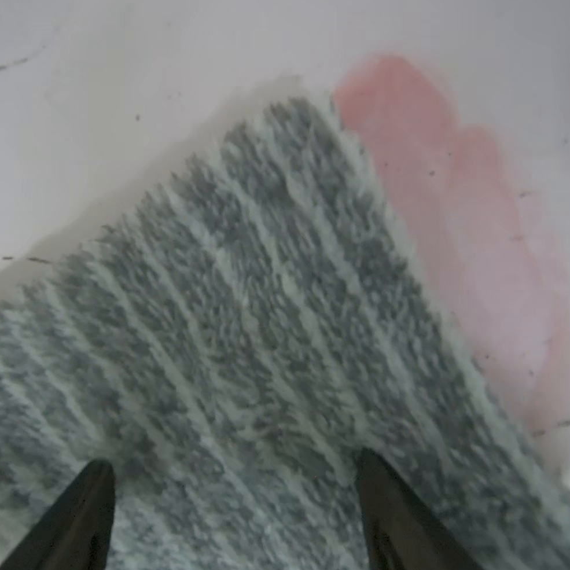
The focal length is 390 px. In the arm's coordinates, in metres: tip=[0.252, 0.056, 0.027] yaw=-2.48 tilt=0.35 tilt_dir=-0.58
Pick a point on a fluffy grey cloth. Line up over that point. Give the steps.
Fluffy grey cloth: at (238, 342)
Where the gripper would land: (237, 457)
Error right in the picture ≈ 0.001 m
Error up in the picture ≈ 0.030 m
Picture right, in the arm's axes = (cos(yaw), sin(yaw)) = (cos(-2.48), sin(-2.48)) = (-0.789, -0.614)
Picture up, in the arm's axes = (-sin(yaw), cos(yaw)) = (0.614, -0.789)
Move = error right × picture right + error up × picture up = 0.001 × (-0.789, -0.614) + 0.030 × (0.614, -0.789) = (0.018, -0.024) m
Goal = tip + move = (0.252, 0.056) + (0.018, -0.024) = (0.270, 0.032) m
Length of the move = √(0.018² + (-0.024)²) = 0.030 m
Already lined up (within 0.02 m)? 0.030 ≥ 0.02, so no
